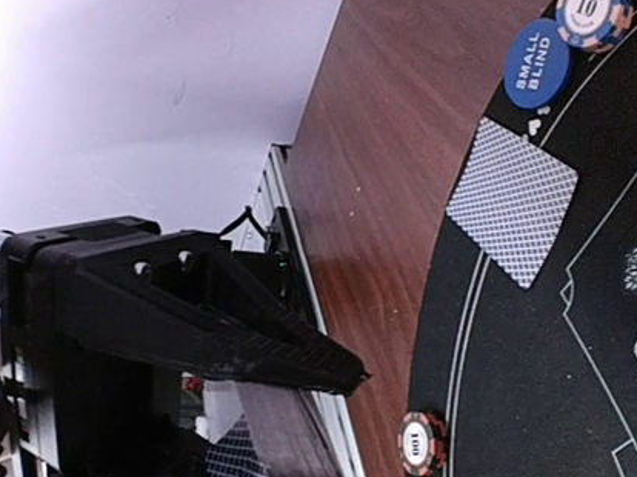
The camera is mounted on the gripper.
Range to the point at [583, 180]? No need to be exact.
21 cm.
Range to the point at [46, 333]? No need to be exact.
13 cm.
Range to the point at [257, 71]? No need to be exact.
63 cm.
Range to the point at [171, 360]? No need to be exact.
12 cm.
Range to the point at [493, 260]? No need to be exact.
27 cm.
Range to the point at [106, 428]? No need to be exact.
15 cm.
